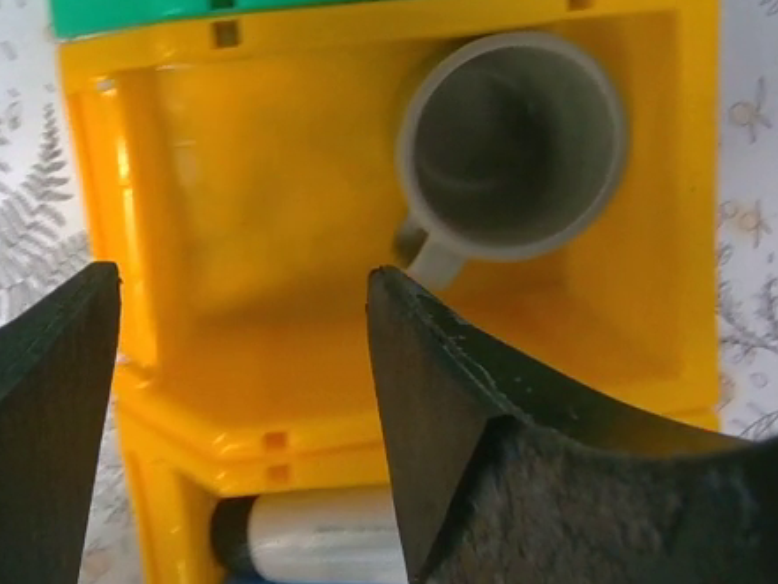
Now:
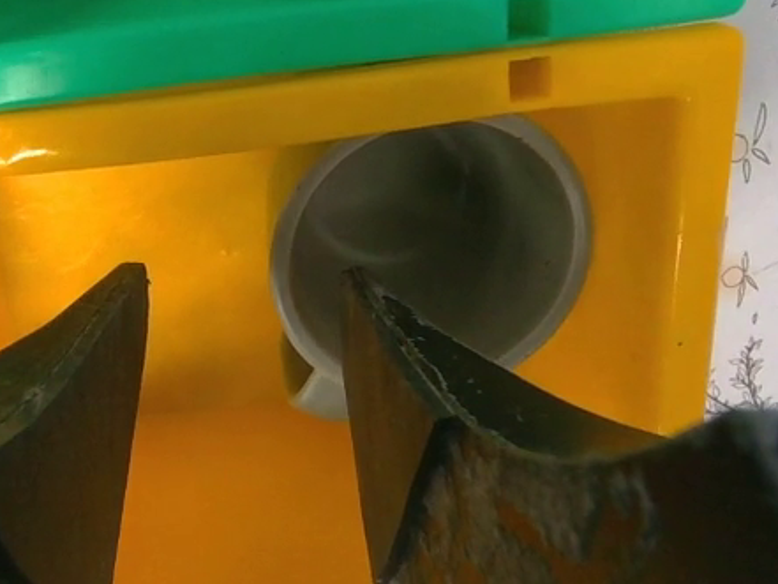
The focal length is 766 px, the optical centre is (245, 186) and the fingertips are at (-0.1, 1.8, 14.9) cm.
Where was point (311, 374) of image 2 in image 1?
[424, 242]
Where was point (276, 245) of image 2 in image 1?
[404, 137]
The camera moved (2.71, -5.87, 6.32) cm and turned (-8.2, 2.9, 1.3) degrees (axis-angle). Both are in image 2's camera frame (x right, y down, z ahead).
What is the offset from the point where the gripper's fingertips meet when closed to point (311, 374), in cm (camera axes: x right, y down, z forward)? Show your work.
Match in image 1: (424, 242)
Lens distortion: small
Without the rotation = (424, 242) rotated by (8.2, -2.9, -1.3) degrees = (383, 129)
Parallax in y = 129 - 374 = -245 px
Pixels from centre = 129 - 186 = -57 px
Depth = (focal length * move down - pixels from centre * move ahead) / parallax = (766 * (-5.87) - (-57) * 6.32) / (-245) = (-4496.42 - (-360.24)) / (-245) = -4136.18 / (-245) = 16.9 cm
Right of the camera = (x - centre x) * depth / focal length = (311 - 245) * 16.9 / 766 = 1.5 cm
Down from the camera = (y - centre y) * depth / focal length = (374 - 186) * 16.9 / 766 = 4.1 cm
Offset = (right, down, depth) - fingertips = (1.5, 4.1, 16.9) - (-0.1, 1.8, 14.9) = (1.6, 2.3, 2.0) cm
Is that point where the fingertips would close? no
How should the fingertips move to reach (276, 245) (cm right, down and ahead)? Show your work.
Match in image 1: (404, 137)
Lens distortion: small
Without the rotation = (404, 137) rotated by (8.2, -2.9, -1.3) degrees = (364, 23)
Parallax in y = 23 - 245 = -222 px
Pixels from centre = 23 - 186 = -163 px
Depth = (focal length * move down - pixels from centre * move ahead) / parallax = (766 * (-5.87) - (-163) * 6.32) / (-222) = (-4496.42 - (-1030.16)) / (-222) = -3466.26 / (-222) = 15.6 cm
Right of the camera = (x - centre x) * depth / focal length = (276 - 245) * 15.6 / 766 = 0.6 cm
Down from the camera = (y - centre y) * depth / focal length = (245 - 186) * 15.6 / 766 = 1.2 cm
Offset = (right, down, depth) - fingertips = (0.6, 1.2, 15.6) - (-0.1, 1.8, 14.9) = (0.7, -0.6, 0.7) cm
Is that point where the fingertips would close? maybe
